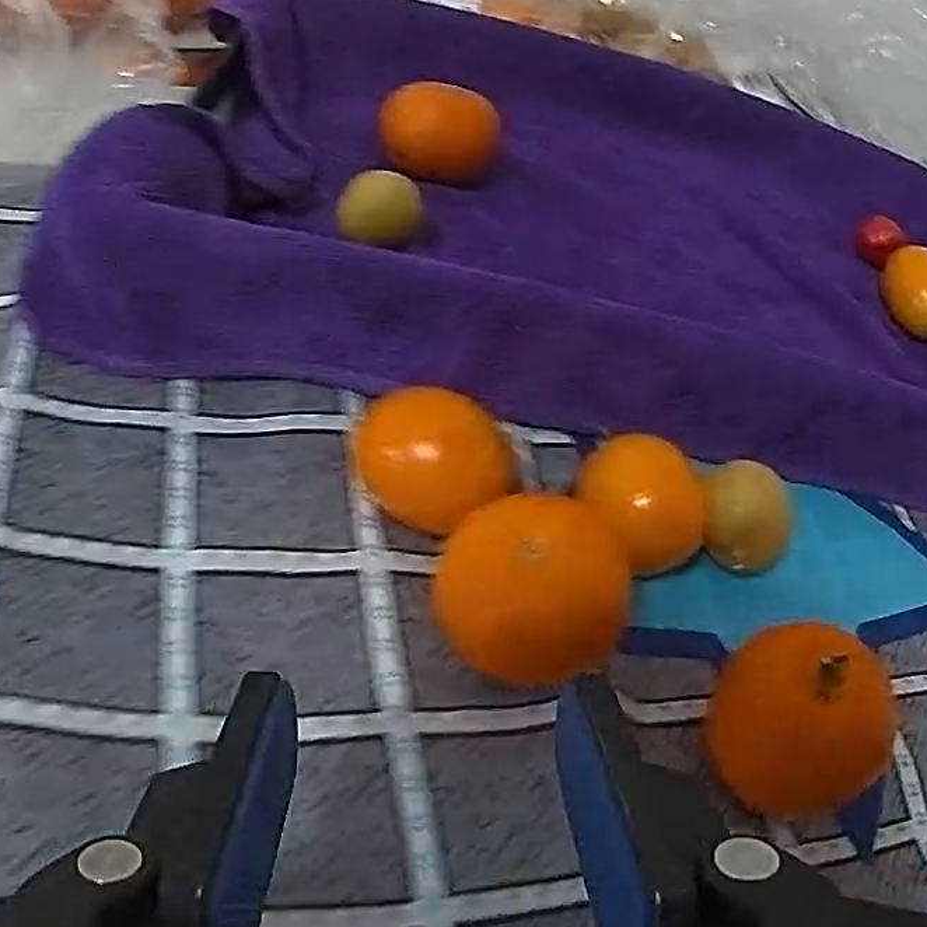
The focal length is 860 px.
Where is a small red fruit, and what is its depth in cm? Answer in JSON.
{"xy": [880, 235], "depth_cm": 32.5}
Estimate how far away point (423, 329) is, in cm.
20.3
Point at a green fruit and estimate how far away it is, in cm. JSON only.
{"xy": [378, 205], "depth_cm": 24.0}
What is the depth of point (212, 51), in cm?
34.2
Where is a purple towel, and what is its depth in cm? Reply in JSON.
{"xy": [651, 345], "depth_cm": 20.6}
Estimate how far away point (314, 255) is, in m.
0.193
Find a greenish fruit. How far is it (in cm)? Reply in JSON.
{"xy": [747, 513], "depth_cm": 19.5}
